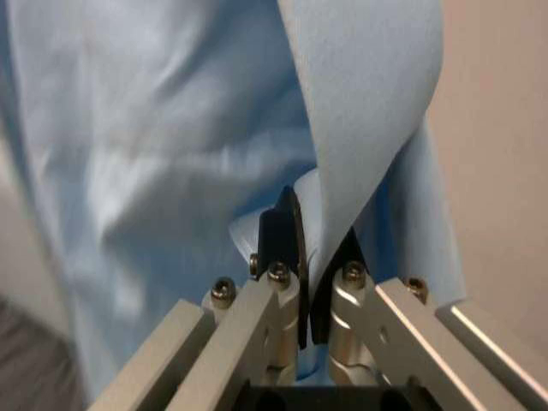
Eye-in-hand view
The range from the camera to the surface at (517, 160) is 0.383 m.
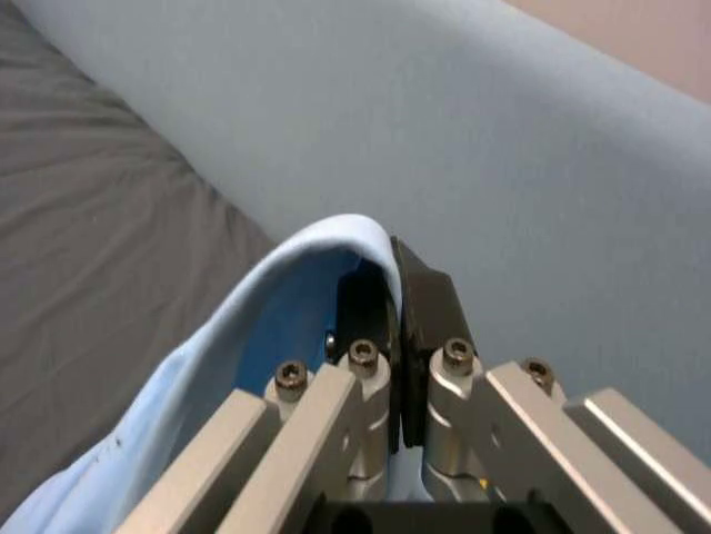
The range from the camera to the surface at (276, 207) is 0.638 m.
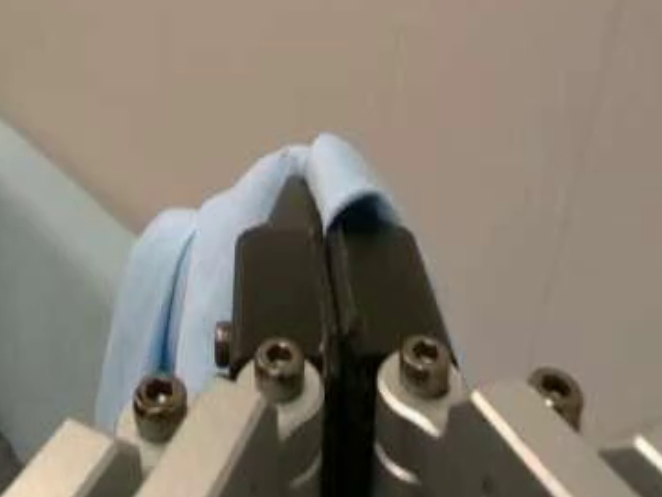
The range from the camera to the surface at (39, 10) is 1.061 m.
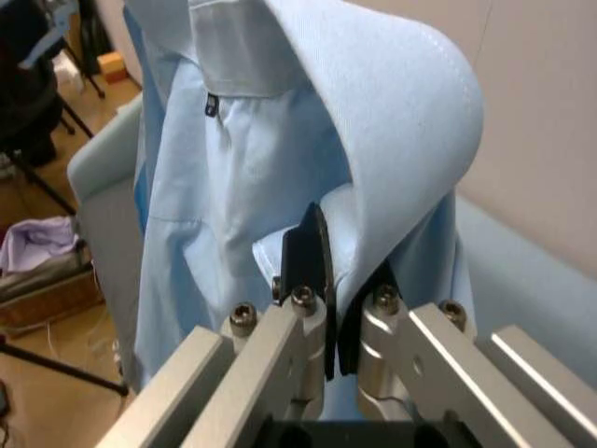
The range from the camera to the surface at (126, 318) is 0.886 m.
